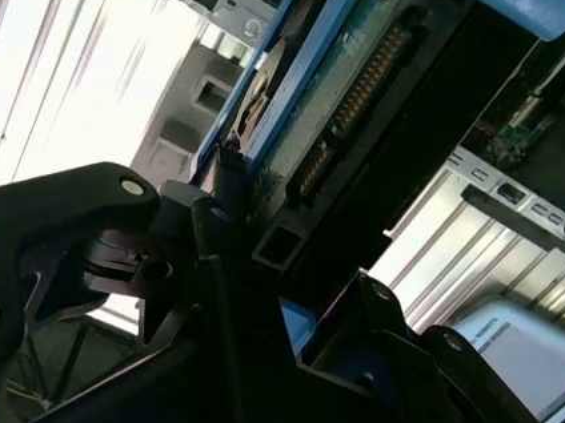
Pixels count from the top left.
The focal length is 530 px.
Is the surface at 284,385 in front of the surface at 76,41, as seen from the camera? yes
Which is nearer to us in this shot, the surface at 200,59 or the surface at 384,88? the surface at 384,88
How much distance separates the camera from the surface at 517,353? approximately 64.8 cm
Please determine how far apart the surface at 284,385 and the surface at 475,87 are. approximately 7.2 cm
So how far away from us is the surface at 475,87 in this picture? approximately 11.1 cm
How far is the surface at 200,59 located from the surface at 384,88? approximately 39.4 cm
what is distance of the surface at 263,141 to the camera approximately 15.0 cm
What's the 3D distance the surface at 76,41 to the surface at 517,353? approximately 59.5 cm
